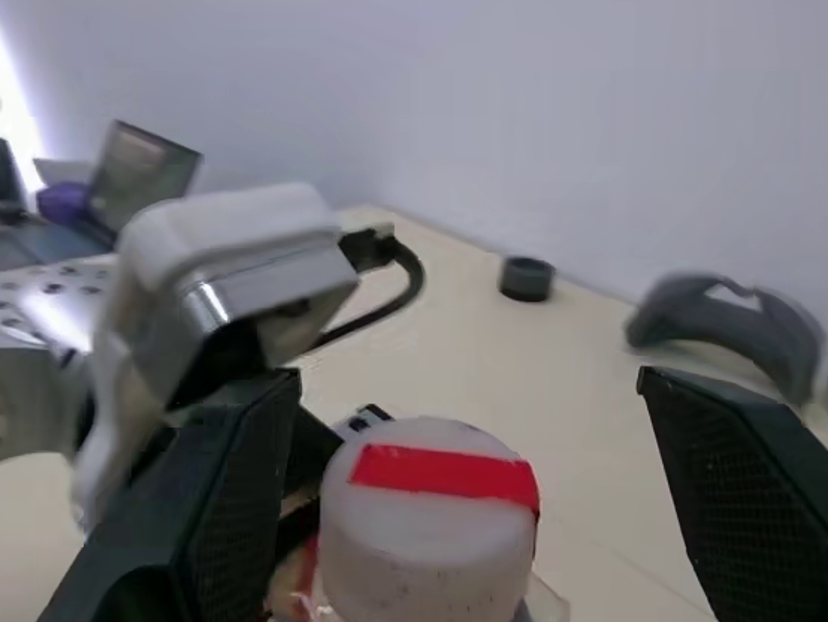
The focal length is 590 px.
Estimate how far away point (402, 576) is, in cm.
9.4
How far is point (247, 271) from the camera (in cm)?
11.7
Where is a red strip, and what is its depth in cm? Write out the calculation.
Position in the image: (386, 467)
Endpoints: (360, 457), (538, 492)
Apparent span = sqrt((538 - 360)^2 + (492 - 457)^2) = 181 px
True span: about 3.3 cm
Depth = focal length * true span / apparent span = 590 * 3.3 / 181 = 10.8 cm
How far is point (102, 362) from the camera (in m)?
0.137
